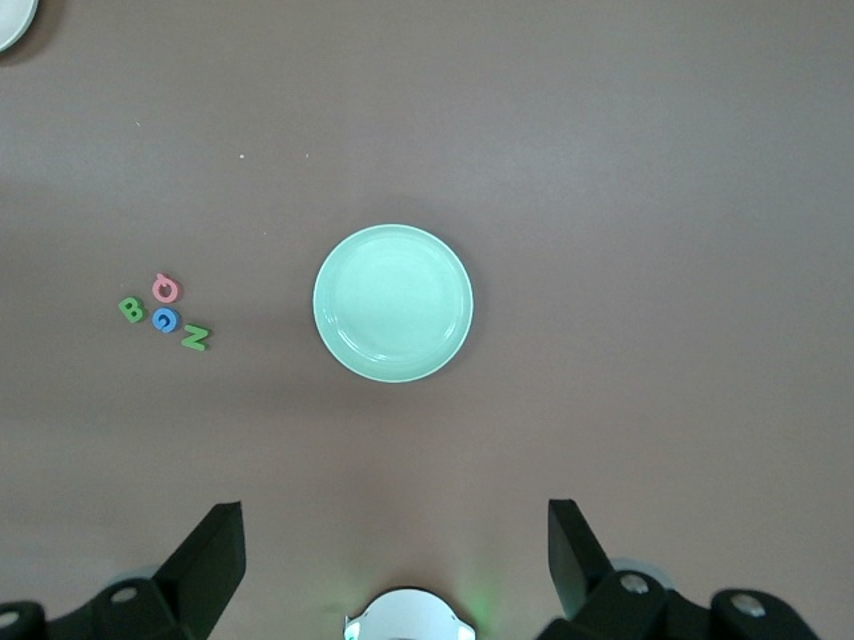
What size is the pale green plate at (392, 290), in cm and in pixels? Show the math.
Real span ≈ 19.8 cm
Edge pixels: (336, 247), (449, 359)
Apparent span = √((449 - 336)² + (359 - 247)²) = 159 px
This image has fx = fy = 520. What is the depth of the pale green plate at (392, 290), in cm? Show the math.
Depth = focal length × real span / apparent span = 520 × 19.8 / 159 = 64.8 cm
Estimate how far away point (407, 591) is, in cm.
73.2
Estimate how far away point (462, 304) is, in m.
0.648
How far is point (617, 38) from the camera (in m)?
0.601
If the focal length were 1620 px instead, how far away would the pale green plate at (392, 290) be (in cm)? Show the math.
Depth = focal length × real span / apparent span = 1620 × 19.8 / 159 = 201.7 cm
